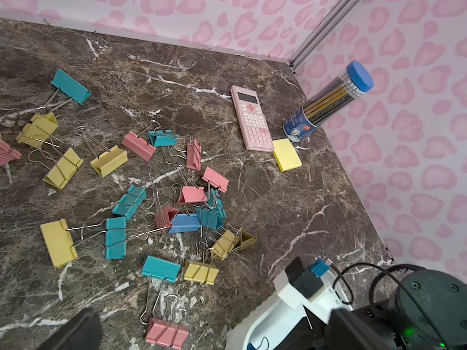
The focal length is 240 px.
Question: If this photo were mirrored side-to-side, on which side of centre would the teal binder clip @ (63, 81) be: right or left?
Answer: Right

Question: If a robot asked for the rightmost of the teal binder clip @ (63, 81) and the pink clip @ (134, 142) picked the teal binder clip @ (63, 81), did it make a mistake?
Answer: Yes

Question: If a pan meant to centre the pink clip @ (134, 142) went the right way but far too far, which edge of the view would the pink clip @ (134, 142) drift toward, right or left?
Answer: Right

